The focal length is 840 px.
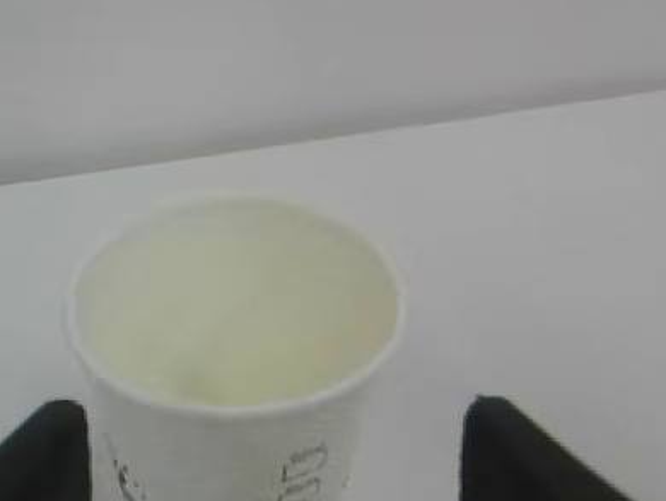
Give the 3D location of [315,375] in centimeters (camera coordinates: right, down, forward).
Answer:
(-0.6, 3.9, 26.0)

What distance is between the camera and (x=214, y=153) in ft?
1.701

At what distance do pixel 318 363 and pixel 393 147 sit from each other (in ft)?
0.907

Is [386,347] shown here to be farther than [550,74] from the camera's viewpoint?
No

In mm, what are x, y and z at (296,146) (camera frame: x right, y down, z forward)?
(-22, -63, 504)

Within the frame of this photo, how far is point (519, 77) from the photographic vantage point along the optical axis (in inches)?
22.74

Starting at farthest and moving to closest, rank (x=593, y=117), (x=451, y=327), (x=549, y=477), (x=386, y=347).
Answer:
1. (x=593, y=117)
2. (x=451, y=327)
3. (x=386, y=347)
4. (x=549, y=477)

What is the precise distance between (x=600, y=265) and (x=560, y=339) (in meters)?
0.065

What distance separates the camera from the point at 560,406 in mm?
350

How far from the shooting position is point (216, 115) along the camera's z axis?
19.82 inches

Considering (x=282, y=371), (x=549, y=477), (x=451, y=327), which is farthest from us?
(x=451, y=327)

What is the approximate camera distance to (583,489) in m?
0.093

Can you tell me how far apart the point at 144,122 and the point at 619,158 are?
283 mm

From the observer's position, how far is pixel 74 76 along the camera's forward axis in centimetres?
45.2

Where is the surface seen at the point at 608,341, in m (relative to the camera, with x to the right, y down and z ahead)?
(0.121, 0.040, 0.386)

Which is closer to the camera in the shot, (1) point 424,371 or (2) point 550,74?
(1) point 424,371

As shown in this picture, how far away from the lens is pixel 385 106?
1.800ft

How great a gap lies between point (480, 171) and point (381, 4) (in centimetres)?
11.5

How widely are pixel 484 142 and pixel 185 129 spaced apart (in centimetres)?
18.3

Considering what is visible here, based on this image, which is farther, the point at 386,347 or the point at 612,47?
the point at 612,47

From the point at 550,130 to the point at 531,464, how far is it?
1.540 ft

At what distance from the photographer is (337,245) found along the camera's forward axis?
0.237 meters

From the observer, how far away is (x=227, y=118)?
0.507 m
